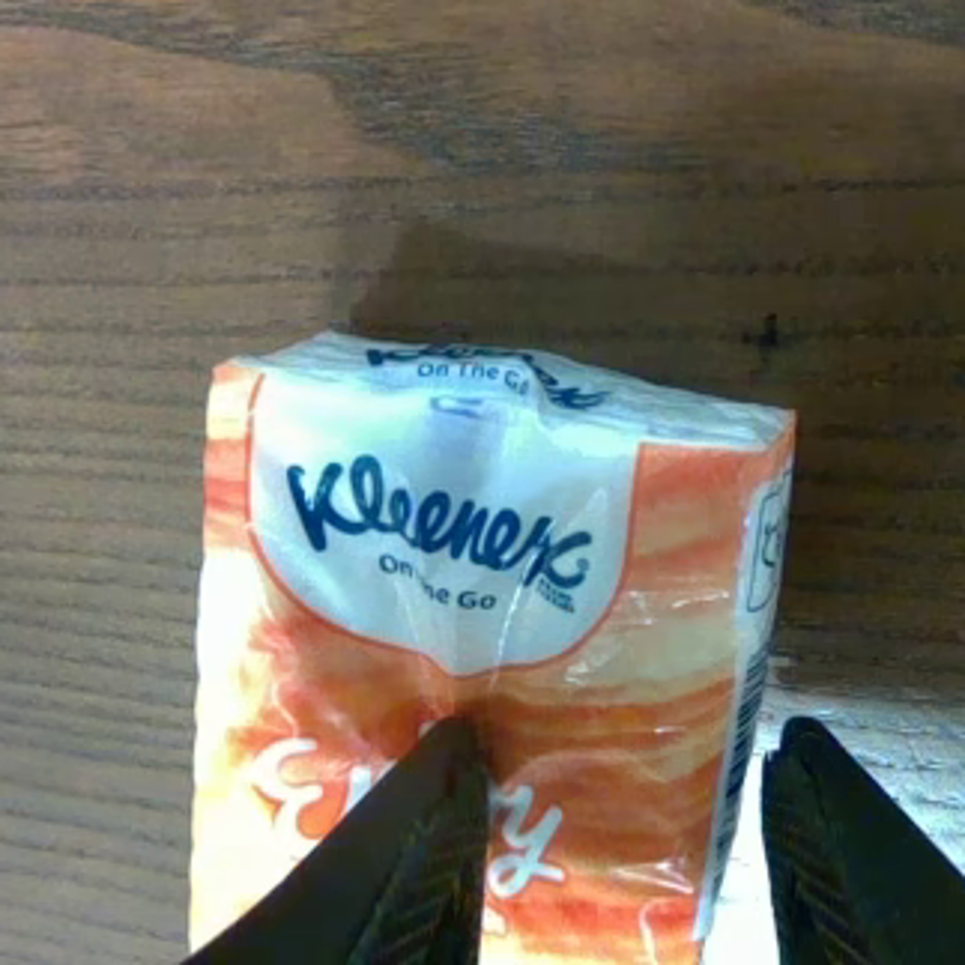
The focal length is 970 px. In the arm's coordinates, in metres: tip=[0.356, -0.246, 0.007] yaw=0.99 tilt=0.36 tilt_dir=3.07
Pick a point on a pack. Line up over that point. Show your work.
Pack: at (464, 530)
Going straight down, the gripper lands at: (608, 771)
Gap right in the picture ~ -0.010 m
Gap up in the picture ~ 0.027 m
Picture right, in the arm's axes = (cos(yaw), sin(yaw)) = (cos(0.99), sin(0.99)) = (0.549, 0.836)
Picture up, in the arm's axes = (-sin(yaw), cos(yaw)) = (-0.836, 0.549)
Move = gap right * picture right + gap up * picture up = -0.010 * (0.549, 0.836) + 0.027 * (-0.836, 0.549) = (-0.028, 0.006) m
Target = tip + move = (0.356, -0.246) + (-0.028, 0.006) = (0.328, -0.240) m
Length of the move = sqrt((-0.028)**2 + 0.006**2) = 0.029 m
Lined up to begin with (within 0.02 m)? 0.029 >= 0.02, so no
